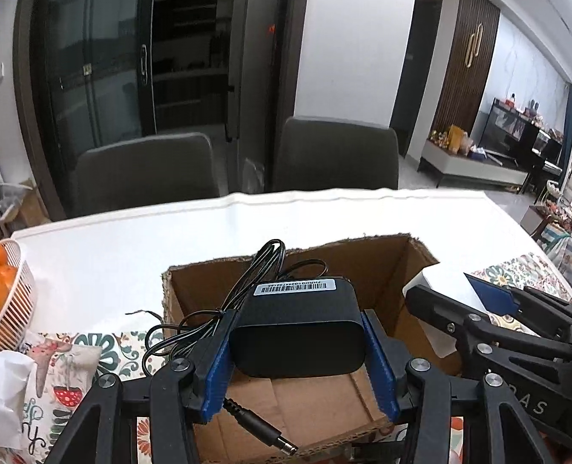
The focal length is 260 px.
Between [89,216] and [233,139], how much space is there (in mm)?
1184

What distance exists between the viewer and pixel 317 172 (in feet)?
2.368

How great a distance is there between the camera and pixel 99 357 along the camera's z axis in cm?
22.9

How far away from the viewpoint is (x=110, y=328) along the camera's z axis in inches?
11.20

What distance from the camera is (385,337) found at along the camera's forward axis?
3.38 inches

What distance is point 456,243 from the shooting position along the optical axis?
1.568ft

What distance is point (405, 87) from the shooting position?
2.574m

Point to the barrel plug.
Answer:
[266, 425]

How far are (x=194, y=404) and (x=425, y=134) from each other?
298.4 cm

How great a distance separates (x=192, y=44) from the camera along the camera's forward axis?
2347mm

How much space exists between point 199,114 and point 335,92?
2125mm

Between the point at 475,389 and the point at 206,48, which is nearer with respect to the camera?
the point at 475,389

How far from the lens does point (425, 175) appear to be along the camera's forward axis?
2505mm

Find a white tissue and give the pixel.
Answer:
[4, 398]

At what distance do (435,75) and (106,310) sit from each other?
3.041 meters

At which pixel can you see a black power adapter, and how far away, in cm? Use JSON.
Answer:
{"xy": [298, 325], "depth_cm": 8.4}

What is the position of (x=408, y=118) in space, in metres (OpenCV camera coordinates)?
(1.417, -1.370, 2.635)

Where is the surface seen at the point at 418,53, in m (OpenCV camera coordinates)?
(1.451, -2.064, 2.178)

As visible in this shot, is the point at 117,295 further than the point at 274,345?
Yes

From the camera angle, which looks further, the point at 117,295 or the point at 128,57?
the point at 128,57

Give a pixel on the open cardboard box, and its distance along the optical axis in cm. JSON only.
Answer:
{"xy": [392, 257], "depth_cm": 24.6}
